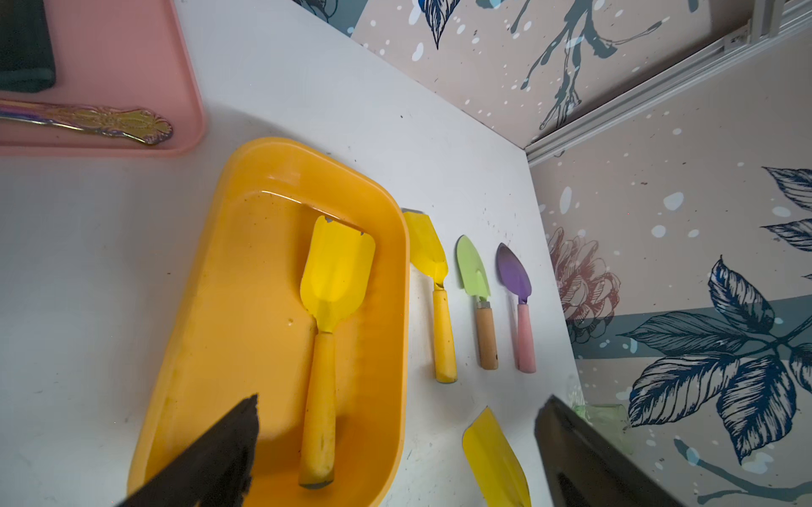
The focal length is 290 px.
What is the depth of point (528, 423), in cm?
44.8
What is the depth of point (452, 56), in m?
0.511
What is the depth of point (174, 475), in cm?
6.3
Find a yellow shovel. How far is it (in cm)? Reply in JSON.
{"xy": [342, 249], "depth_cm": 27.7}
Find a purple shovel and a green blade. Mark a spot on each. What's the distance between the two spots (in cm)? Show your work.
Purple shovel: pixel (514, 277), depth: about 49.7 cm
Green blade: pixel (472, 270), depth: about 43.5 cm
Offset across the image: about 9.1 cm
Depth offset = 49.7 - 43.5 = 6.2 cm
Total distance = sqrt(offset across the image^2 + depth offset^2) = sqrt(9.1^2 + 6.2^2) = 11.0 cm
